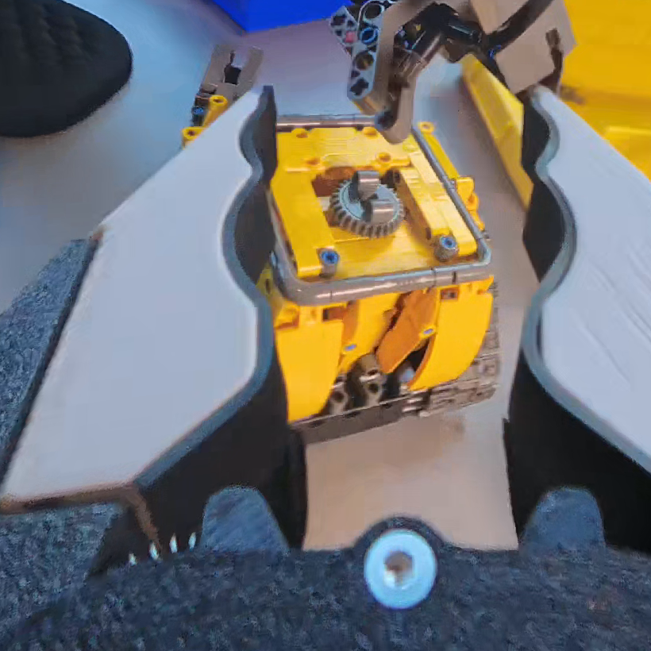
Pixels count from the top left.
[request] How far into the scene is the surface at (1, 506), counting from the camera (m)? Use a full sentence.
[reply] From the lens, the surface at (1, 506) is about 0.071 m away.
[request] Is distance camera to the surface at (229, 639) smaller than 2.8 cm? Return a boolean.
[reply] False
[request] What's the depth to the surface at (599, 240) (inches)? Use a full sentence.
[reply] The z-distance from the camera to the surface at (599, 240) is 3.4 in.
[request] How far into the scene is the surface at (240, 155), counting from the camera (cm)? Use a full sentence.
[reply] Along the camera's viewing axis, the surface at (240, 155) is 10.7 cm out.
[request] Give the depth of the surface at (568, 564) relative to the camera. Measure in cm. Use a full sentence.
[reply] The distance between the lens and the surface at (568, 564) is 5.7 cm.
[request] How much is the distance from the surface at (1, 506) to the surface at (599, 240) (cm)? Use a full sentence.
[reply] Measured point to point, the surface at (1, 506) and the surface at (599, 240) are 7.6 cm apart.
